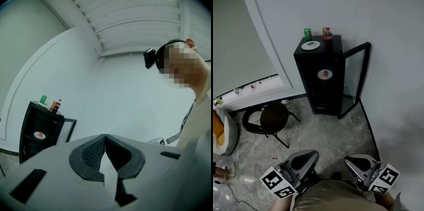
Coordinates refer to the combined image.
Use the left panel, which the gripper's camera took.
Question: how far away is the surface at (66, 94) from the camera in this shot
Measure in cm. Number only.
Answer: 99

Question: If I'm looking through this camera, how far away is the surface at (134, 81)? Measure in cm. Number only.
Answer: 89

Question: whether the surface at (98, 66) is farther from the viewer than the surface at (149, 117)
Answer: yes

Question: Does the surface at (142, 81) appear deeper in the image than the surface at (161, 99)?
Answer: yes

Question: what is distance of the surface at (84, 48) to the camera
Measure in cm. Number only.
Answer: 106

